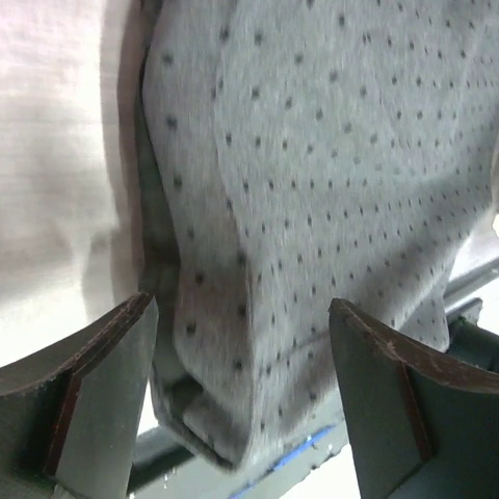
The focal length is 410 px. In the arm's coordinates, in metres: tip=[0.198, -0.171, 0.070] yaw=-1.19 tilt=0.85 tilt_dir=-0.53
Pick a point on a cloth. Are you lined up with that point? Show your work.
Cloth: pixel (324, 130)
Going straight down, the gripper lands at: (201, 279)
Gap right in the image ≈ 0.087 m
Gap up in the image ≈ 0.051 m
Image right, in the arm's axes = (cos(yaw), sin(yaw)) = (cos(-1.19), sin(-1.19)) = (0.372, -0.928)
Image up, in the arm's axes = (-sin(yaw), cos(yaw)) = (0.928, 0.372)
Move = gap right × image right + gap up × image up = 0.087 × (0.372, -0.928) + 0.051 × (0.928, 0.372) = (0.080, -0.062) m
New position = tip + move = (0.198, -0.171) + (0.080, -0.062) = (0.278, -0.233) m
Length of the move = √(0.080² + (-0.062)²) = 0.101 m
Lined up (within 0.02 m)? 0.101 ≥ 0.02, so no
